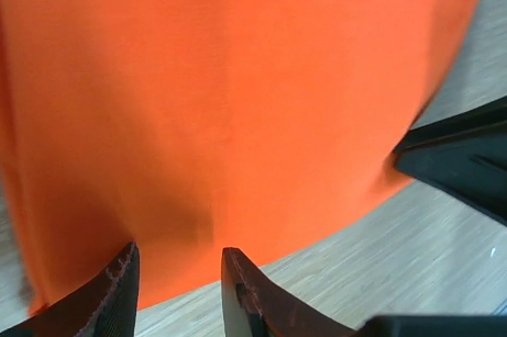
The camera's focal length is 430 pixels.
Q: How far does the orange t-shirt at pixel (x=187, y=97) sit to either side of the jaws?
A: Right 0.2 cm
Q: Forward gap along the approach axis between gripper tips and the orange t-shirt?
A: Roughly 4.7 cm
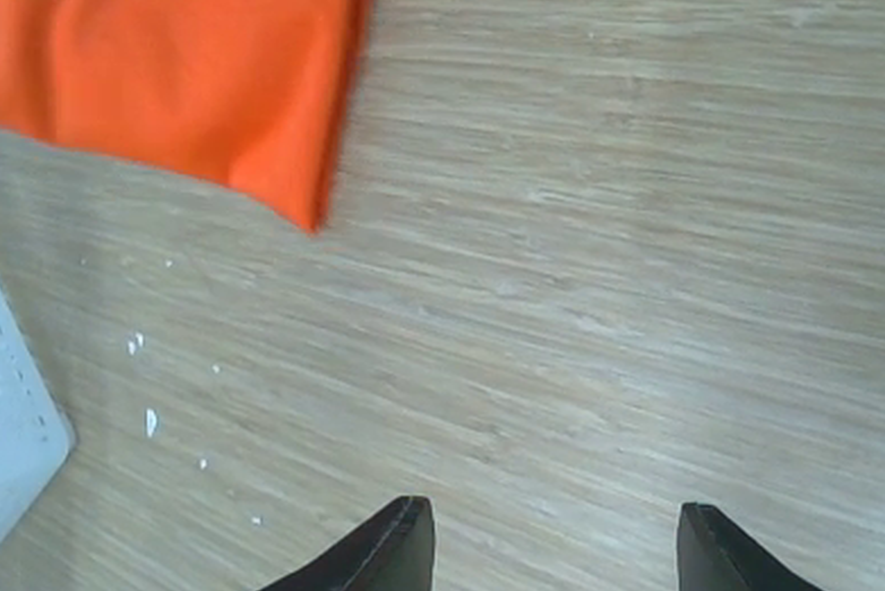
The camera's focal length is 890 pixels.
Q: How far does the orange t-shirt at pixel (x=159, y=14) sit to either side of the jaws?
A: Left 16.8 cm
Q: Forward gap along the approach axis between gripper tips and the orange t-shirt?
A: Roughly 27.7 cm
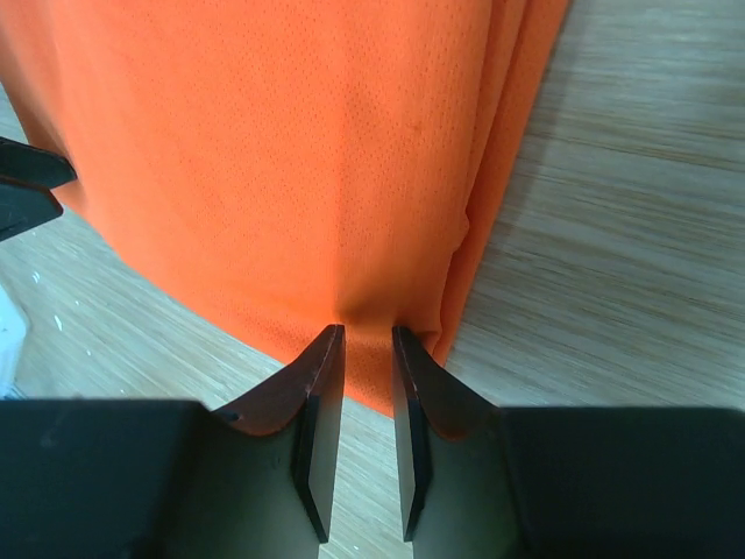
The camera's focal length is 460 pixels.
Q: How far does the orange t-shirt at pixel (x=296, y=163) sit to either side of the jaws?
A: Left 2.0 cm
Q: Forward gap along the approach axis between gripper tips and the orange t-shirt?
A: Roughly 2.9 cm
